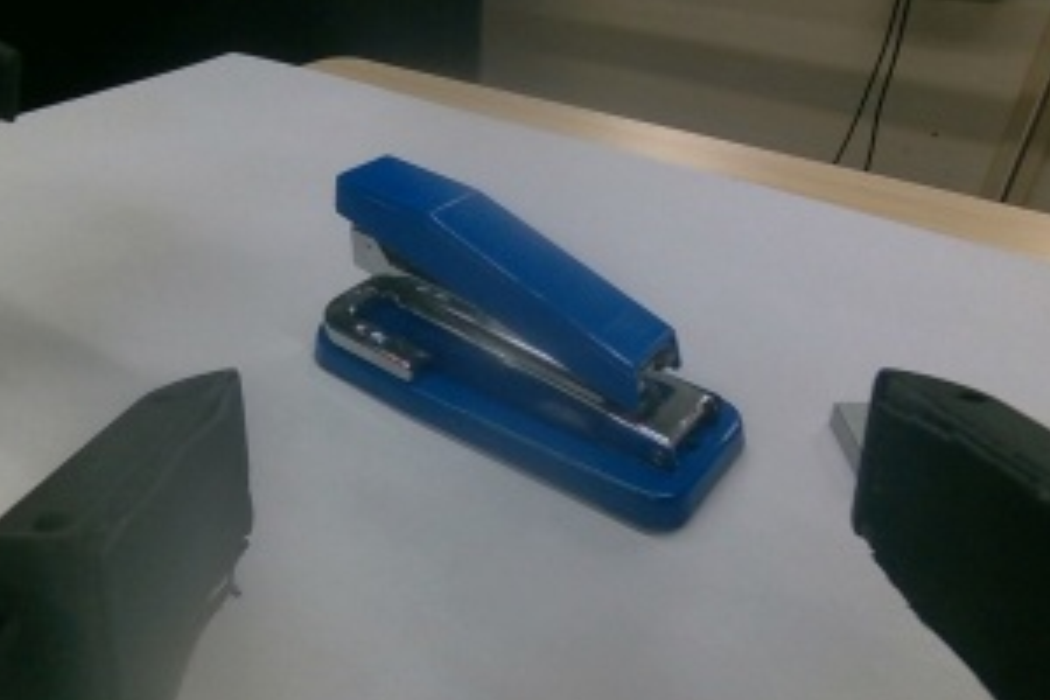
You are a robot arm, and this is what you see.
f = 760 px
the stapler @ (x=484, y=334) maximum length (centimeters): 13.0
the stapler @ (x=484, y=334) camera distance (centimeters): 21.9
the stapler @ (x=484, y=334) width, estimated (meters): 0.057
